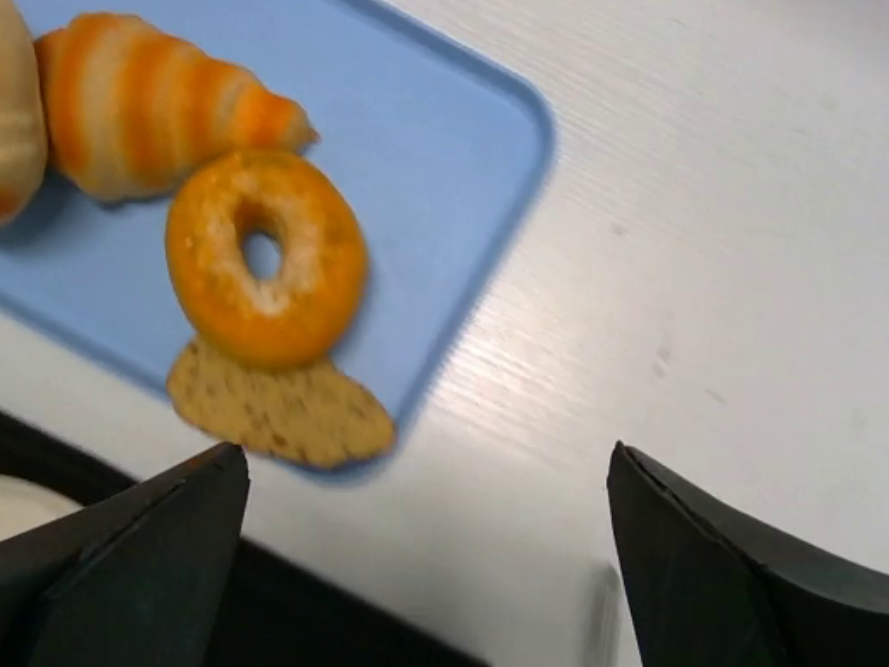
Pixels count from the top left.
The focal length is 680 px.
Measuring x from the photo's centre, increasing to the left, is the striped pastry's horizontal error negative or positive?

Positive.

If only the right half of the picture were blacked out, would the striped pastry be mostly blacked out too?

No.

